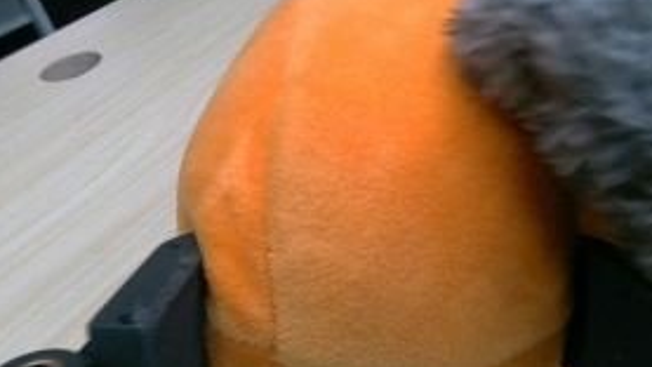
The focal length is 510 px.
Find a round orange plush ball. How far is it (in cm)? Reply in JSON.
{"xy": [370, 238], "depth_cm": 7.4}
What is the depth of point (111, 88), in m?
0.370
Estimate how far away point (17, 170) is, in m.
0.310
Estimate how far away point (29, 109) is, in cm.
36.7
